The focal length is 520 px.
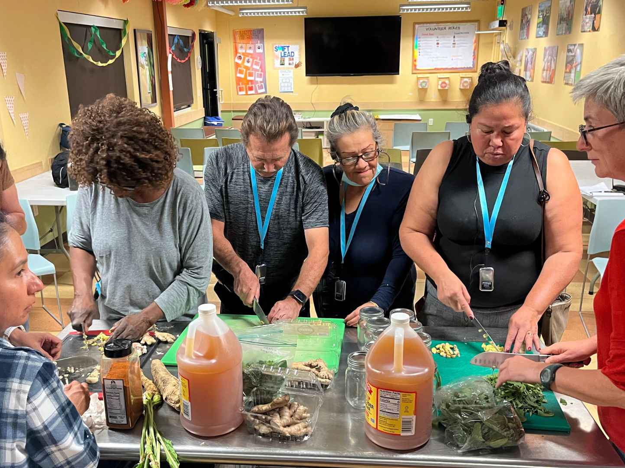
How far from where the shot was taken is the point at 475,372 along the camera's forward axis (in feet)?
4.71

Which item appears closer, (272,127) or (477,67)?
(272,127)

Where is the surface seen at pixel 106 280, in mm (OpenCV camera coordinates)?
(-684, 153, 1702)

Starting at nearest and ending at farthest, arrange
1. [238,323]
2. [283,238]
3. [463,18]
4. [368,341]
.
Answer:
1. [368,341]
2. [238,323]
3. [283,238]
4. [463,18]

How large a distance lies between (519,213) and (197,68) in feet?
28.8

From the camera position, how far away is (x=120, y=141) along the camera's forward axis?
1.43m

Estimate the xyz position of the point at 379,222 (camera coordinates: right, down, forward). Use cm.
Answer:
(25, -4, 199)

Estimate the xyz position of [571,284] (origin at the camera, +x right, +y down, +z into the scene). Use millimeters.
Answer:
(2091, 405, 4313)

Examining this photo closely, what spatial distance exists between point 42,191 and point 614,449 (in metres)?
4.04

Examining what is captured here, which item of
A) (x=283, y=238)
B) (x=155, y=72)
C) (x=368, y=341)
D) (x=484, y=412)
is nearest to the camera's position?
(x=484, y=412)

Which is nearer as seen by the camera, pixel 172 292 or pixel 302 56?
pixel 172 292

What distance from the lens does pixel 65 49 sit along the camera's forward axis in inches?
209

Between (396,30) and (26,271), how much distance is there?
9.58 meters

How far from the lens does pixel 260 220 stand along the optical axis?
2.05m

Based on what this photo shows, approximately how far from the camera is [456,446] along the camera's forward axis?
1.15 m

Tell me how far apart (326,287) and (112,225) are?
0.86 metres

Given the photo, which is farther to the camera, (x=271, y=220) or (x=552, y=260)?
(x=271, y=220)

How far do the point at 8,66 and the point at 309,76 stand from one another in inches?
254

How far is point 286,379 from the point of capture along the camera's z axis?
4.10 ft

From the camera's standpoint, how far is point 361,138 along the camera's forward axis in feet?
6.19

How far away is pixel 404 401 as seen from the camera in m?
1.07

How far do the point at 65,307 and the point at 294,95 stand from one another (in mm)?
7361

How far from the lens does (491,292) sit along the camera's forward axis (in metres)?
1.75
